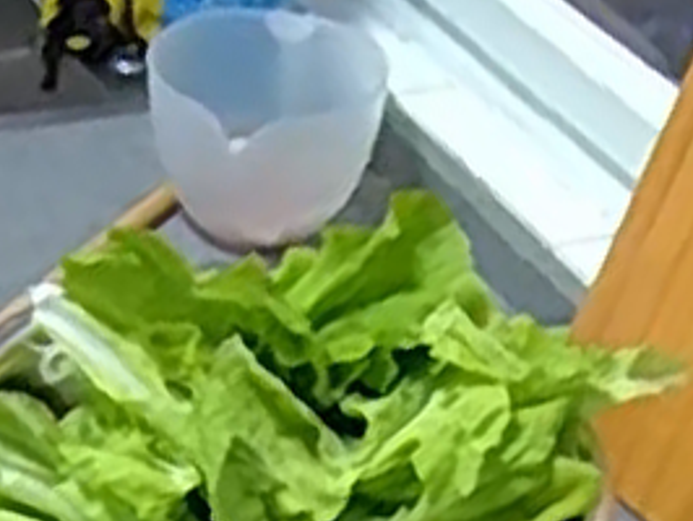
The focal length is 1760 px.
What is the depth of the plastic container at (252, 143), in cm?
105.9
